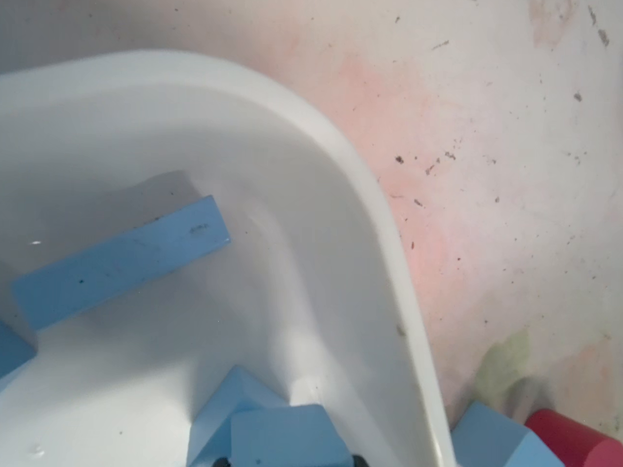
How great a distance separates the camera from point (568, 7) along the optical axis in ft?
0.597

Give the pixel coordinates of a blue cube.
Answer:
[287,443]

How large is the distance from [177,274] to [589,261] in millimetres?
209

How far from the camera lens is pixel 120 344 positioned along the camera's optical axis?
108 millimetres

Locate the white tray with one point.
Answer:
(413, 317)

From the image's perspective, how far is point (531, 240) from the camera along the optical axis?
17.4 cm

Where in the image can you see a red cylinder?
[576, 456]

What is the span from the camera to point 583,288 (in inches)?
7.29

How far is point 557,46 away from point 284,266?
0.168 meters

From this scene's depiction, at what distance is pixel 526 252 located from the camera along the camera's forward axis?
0.568ft

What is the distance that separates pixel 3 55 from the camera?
10.5 cm

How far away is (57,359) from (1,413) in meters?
0.024

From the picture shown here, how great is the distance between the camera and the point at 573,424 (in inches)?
6.37

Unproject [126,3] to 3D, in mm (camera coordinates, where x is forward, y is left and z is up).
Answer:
(118, 64, 73)

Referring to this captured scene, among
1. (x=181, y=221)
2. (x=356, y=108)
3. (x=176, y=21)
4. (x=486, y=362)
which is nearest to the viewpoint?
(x=181, y=221)

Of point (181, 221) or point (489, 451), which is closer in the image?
point (181, 221)

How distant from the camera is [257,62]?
0.132 m

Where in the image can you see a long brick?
[120, 260]

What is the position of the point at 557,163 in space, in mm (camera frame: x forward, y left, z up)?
(180, -122, 31)

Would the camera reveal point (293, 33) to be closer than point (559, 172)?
Yes
